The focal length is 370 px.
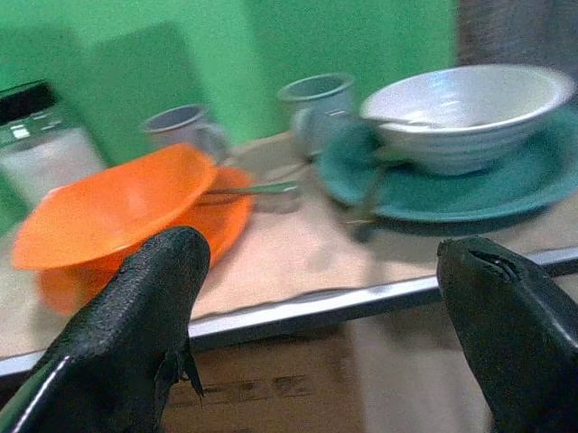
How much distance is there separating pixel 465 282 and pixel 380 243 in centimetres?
20.5

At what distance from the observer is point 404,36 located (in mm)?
468

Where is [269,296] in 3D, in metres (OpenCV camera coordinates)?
(-0.017, 0.059, 0.272)

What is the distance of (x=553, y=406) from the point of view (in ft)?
0.198

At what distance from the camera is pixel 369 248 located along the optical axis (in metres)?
0.286

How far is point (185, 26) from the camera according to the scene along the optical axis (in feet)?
1.484

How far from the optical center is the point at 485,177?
315 millimetres

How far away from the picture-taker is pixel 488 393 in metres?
0.077

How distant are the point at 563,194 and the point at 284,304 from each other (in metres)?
0.200

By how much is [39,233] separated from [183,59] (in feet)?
0.896

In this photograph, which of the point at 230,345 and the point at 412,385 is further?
the point at 412,385

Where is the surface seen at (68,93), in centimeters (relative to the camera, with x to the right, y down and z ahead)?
(-29.5, -16.3, 48.3)

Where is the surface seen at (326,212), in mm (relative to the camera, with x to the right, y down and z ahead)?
(31, -4, 337)

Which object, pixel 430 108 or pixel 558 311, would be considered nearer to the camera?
pixel 558 311

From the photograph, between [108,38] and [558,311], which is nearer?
[558,311]

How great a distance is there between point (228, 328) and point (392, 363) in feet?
2.389

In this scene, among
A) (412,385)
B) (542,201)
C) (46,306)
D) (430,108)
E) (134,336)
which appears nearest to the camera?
(134,336)

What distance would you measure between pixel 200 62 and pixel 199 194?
25.7cm

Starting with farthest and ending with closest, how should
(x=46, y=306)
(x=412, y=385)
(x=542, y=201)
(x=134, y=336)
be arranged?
(x=412, y=385), (x=46, y=306), (x=542, y=201), (x=134, y=336)

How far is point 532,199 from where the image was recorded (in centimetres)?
24.6

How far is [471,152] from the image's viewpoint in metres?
0.273

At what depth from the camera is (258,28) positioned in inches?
17.95

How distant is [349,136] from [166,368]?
1.159 feet
